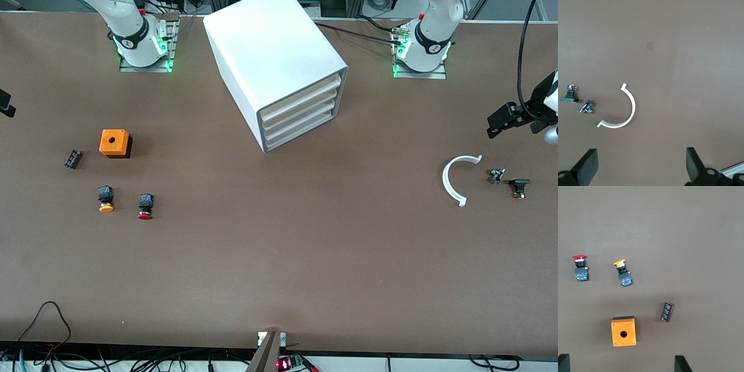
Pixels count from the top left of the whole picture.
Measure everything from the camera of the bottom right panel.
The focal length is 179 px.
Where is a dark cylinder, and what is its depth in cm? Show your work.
Position in the image: (667, 312)
Opposite edges: (664, 322), (670, 302)
Span in the image = √((670 - 664)² + (322 - 302)²) = 21 px
Physical span ≈ 6.6 cm
Depth = focal length · physical span / span in the image = 179 · 6.6 / 21 = 56.3 cm
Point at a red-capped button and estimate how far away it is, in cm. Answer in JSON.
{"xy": [580, 268], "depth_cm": 55.1}
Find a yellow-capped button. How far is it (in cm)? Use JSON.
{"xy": [623, 273], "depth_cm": 56.0}
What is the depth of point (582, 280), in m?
0.569
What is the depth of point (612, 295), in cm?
59.6
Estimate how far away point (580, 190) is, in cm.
53.4
